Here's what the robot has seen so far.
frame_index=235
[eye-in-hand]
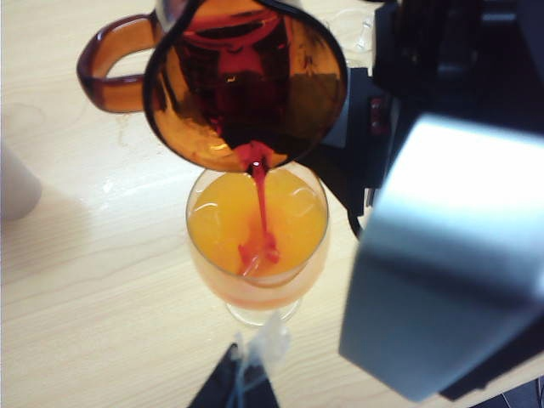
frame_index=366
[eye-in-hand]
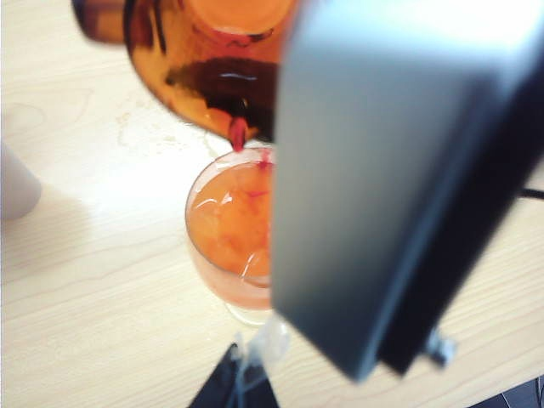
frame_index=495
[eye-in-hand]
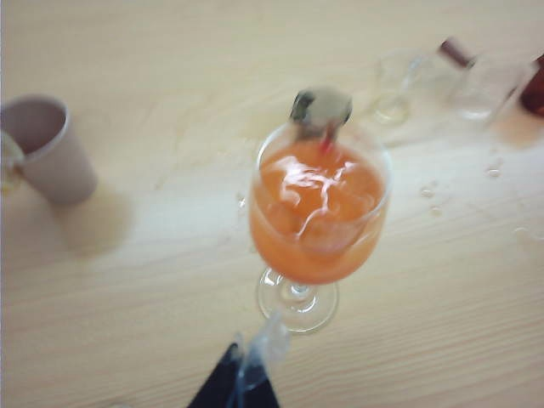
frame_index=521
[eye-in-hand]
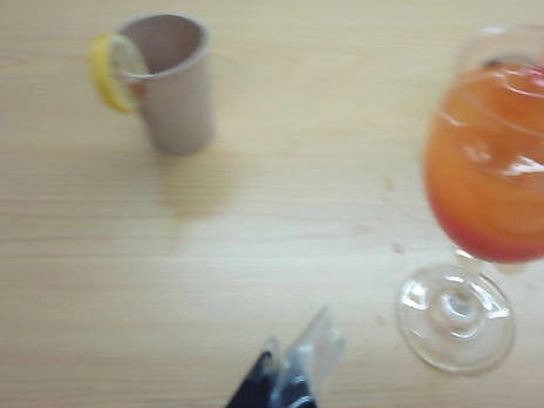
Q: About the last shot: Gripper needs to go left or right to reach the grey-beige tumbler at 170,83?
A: I'd say left.
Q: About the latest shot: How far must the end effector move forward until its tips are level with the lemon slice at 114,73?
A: Approx. 268 mm.
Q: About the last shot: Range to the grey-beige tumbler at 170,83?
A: I'd estimate 374 mm.
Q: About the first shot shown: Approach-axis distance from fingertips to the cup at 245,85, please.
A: 61 mm ahead.
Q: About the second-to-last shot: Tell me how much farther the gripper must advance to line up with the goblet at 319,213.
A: It's 102 mm.
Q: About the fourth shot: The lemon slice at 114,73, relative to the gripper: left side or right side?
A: Left, judging by the image.
